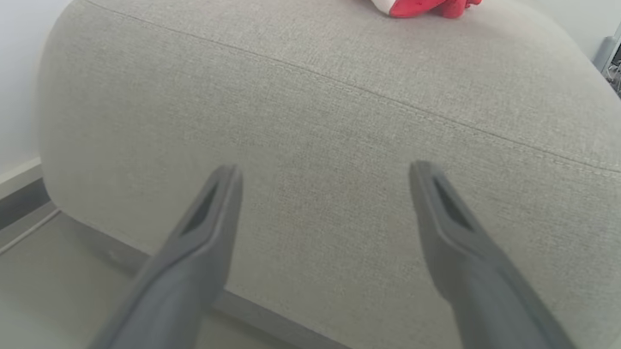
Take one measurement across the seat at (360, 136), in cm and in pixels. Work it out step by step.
Actual span ≈ 30.6 cm
Edges: (281, 334), (407, 19)
Span in the image = √((407 - 281)² + (334 - 19)²) = 339 px
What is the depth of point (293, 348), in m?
0.472
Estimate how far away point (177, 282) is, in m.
0.071
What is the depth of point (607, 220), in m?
0.273
